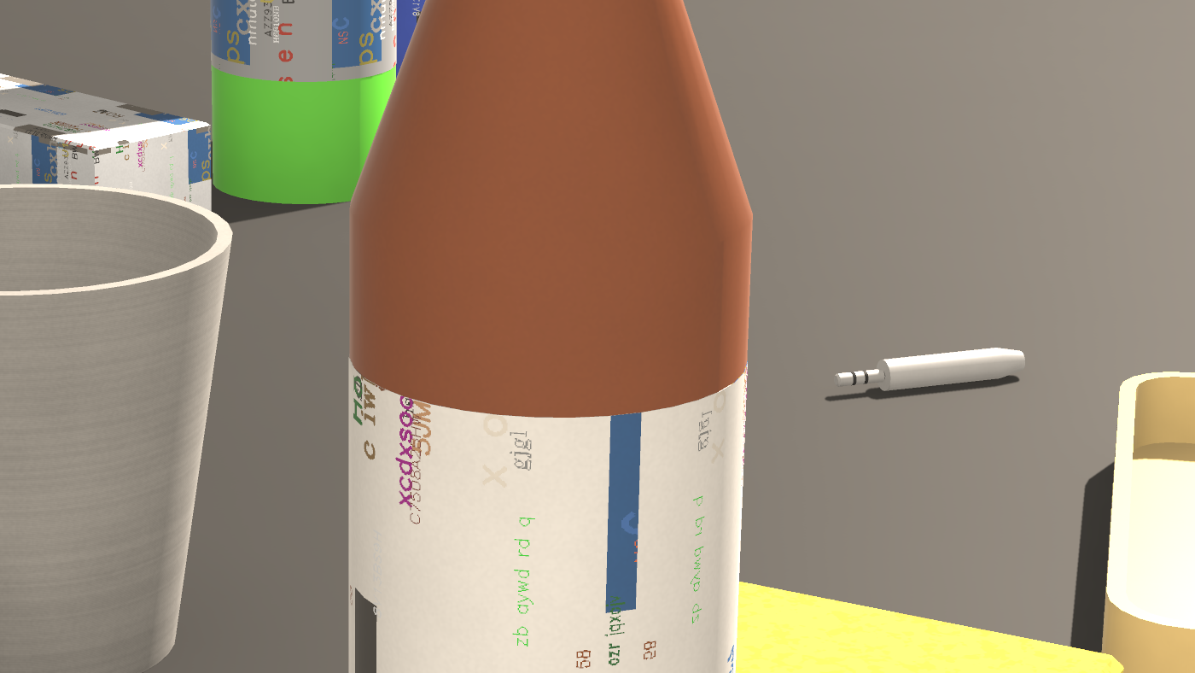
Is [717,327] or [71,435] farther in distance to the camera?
[71,435]

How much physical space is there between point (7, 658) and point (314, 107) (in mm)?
397

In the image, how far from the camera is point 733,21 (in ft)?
4.301

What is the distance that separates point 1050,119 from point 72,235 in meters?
0.554

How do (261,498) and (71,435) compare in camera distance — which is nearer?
(71,435)

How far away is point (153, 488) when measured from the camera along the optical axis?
0.628 metres

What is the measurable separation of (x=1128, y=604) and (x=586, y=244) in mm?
237

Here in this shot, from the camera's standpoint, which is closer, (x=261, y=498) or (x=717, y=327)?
(x=717, y=327)

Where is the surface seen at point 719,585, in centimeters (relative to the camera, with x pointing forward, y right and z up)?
(47.2, 1.8, -3.7)

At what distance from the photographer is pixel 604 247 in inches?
17.38

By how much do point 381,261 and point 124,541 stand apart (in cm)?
19.3

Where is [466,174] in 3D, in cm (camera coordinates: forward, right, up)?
(44.4, -1.8, 2.3)

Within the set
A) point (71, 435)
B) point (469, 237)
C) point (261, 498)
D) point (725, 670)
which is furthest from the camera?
point (261, 498)

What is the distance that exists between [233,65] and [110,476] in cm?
40.2

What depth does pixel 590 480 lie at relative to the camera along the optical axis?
0.451 meters

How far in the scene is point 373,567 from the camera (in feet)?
1.537

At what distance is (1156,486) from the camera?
761 mm

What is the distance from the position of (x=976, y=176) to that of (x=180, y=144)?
279mm

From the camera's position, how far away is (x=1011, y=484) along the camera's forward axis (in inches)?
30.25

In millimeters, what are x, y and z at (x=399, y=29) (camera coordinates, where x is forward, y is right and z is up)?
(1066, -67, 104)

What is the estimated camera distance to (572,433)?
44.8 centimetres

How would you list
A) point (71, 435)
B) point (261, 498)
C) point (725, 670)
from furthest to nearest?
1. point (261, 498)
2. point (71, 435)
3. point (725, 670)

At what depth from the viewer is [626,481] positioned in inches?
17.81
